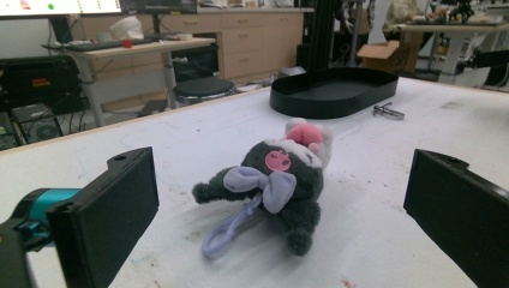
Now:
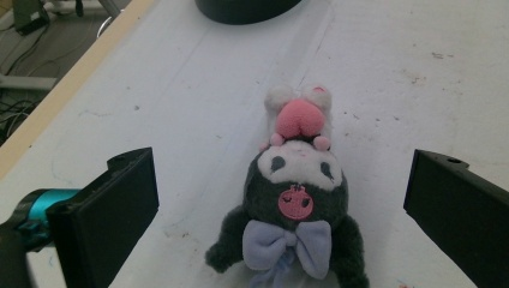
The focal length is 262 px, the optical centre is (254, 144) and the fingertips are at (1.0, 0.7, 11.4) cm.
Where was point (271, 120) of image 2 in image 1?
[286, 133]
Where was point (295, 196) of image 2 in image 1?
[280, 156]
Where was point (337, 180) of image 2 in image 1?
[315, 165]
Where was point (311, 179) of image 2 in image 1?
[296, 152]
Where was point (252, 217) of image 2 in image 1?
[243, 167]
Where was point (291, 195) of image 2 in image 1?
[277, 155]
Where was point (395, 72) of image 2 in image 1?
[394, 163]
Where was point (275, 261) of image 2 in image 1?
[247, 187]
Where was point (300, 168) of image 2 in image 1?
[291, 145]
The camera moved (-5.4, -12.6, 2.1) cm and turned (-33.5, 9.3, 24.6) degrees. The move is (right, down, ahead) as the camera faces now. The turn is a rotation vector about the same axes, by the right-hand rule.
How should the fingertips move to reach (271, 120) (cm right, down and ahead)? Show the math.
Match in image 1: (286, 133)
Lens distortion: small
Corrected for the turn = (286, 133) rotated by (33.5, -9.3, -24.6) degrees = (198, -46)
Shift in y = -46 - 120 = -166 px
Pixels from centre = -46 - 144 = -190 px
Depth = (focal length · move down - pixels from centre · move ahead) / shift = (262 · (-12.6) - (-190) · 2.1) / (-166) = (-3301.2 - (-399)) / (-166) = -2902.2 / (-166) = 17.5 cm
Right of the camera = (x - centre x) · depth / focal length = (271 - 254) · 17.5 / 262 = 1.1 cm
Down from the camera = (y - centre y) · depth / focal length = (120 - 144) · 17.5 / 262 = -1.6 cm
Offset = (right, down, depth) - fingertips = (1.1, -1.6, 17.5) - (1.0, 0.7, 11.4) = (0.1, -2.3, 6.1) cm
If I closed now, would that point be between the fingertips? no
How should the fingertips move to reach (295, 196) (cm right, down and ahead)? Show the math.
Match in image 1: (280, 156)
Lens distortion: small
Corrected for the turn = (280, 156) rotated by (33.5, -9.3, -24.6) degrees = (204, -12)
Shift in y = -12 - 196 = -208 px
Pixels from centre = -12 - 144 = -156 px
Depth = (focal length · move down - pixels from centre · move ahead) / shift = (262 · (-12.6) - (-156) · 2.1) / (-208) = (-3301.2 - (-327.6)) / (-208) = -2973.6 / (-208) = 14.3 cm
Right of the camera = (x - centre x) · depth / focal length = (295 - 254) · 14.3 / 262 = 2.2 cm
Down from the camera = (y - centre y) · depth / focal length = (196 - 144) · 14.3 / 262 = 2.8 cm
Offset = (right, down, depth) - fingertips = (2.2, 2.8, 14.3) - (1.0, 0.7, 11.4) = (1.2, 2.1, 2.9) cm
If I closed now, would that point be between the fingertips? no
